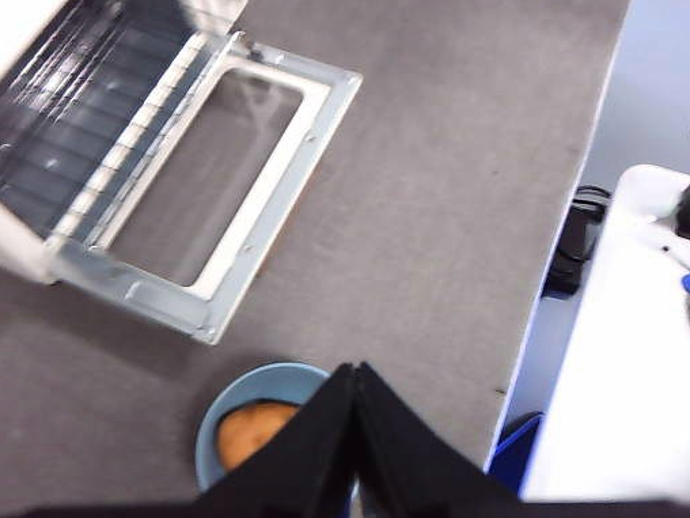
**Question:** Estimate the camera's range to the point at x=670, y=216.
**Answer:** In this image, the depth of the point at x=670, y=216 is roughly 21.7 inches.

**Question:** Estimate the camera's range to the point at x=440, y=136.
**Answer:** In this image, the depth of the point at x=440, y=136 is roughly 23.8 inches.

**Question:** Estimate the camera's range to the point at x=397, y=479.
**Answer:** In this image, the depth of the point at x=397, y=479 is roughly 3.3 inches.

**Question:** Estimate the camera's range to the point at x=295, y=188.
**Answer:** In this image, the depth of the point at x=295, y=188 is roughly 21.2 inches.

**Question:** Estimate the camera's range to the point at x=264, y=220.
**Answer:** In this image, the depth of the point at x=264, y=220 is roughly 20.8 inches.

